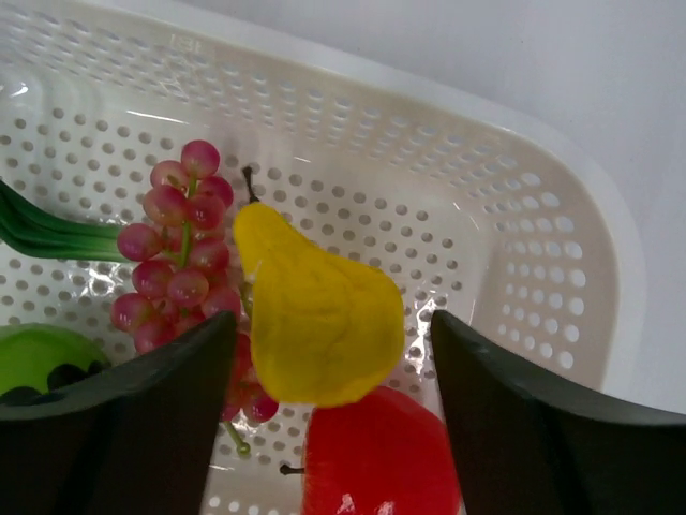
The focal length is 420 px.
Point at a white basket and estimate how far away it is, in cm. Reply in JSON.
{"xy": [413, 177], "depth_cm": 22.3}
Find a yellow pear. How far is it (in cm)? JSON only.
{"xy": [327, 338], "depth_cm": 13.6}
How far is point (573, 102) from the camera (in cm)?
23.2
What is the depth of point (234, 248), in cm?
21.1
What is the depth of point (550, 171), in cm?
15.6
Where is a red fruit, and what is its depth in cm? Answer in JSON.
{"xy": [360, 466], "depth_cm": 17.5}
